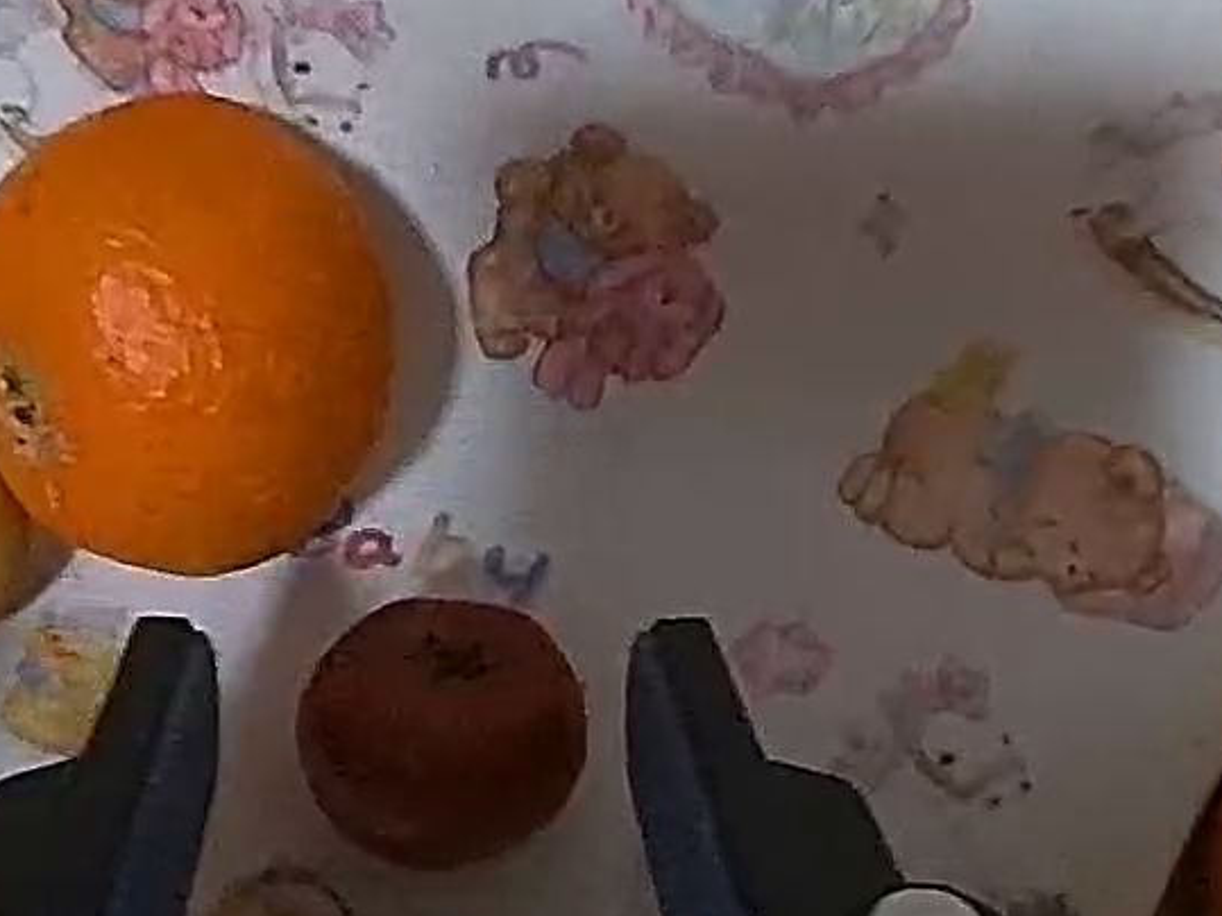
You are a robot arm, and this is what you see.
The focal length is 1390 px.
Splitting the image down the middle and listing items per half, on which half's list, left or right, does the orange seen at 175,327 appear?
left

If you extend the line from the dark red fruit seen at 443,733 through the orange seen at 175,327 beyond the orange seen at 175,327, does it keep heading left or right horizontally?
left

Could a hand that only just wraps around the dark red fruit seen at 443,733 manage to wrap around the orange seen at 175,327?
no

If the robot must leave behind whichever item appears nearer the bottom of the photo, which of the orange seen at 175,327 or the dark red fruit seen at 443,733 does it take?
the orange

